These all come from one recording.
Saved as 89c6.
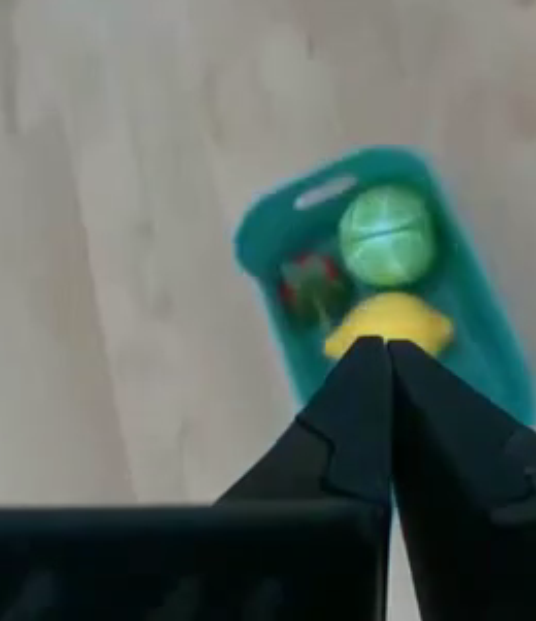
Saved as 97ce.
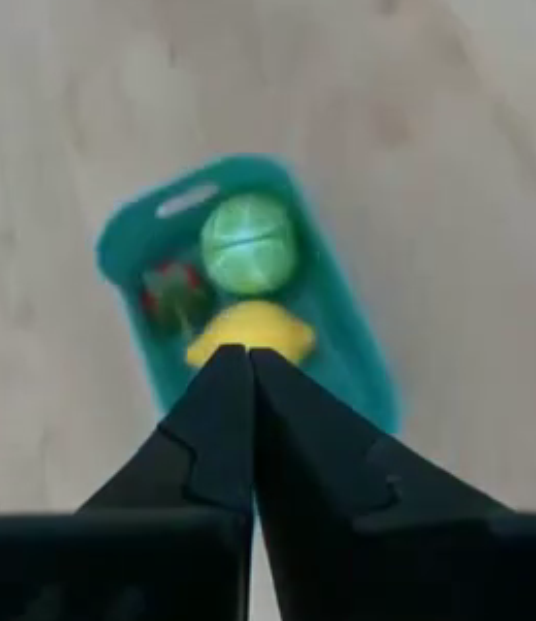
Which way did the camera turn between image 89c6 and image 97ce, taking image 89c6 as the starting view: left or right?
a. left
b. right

b

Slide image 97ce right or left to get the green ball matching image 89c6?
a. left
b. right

b

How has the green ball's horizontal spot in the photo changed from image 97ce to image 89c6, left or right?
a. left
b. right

b

